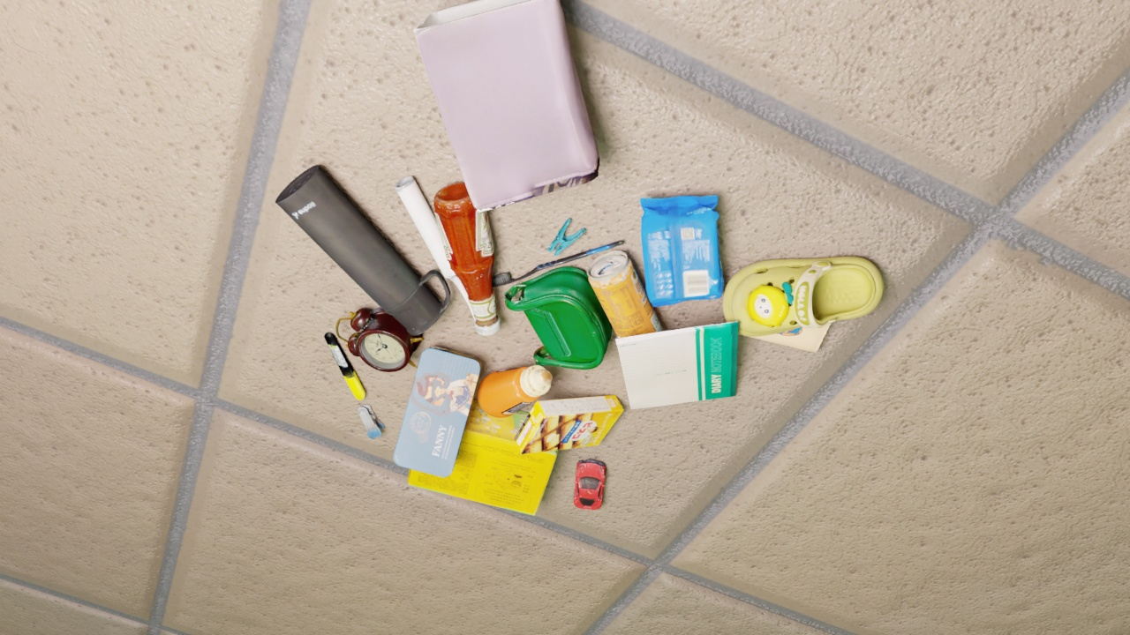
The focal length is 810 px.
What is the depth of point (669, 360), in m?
1.052
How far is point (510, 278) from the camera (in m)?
1.021
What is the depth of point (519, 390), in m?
1.077
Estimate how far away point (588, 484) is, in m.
1.267
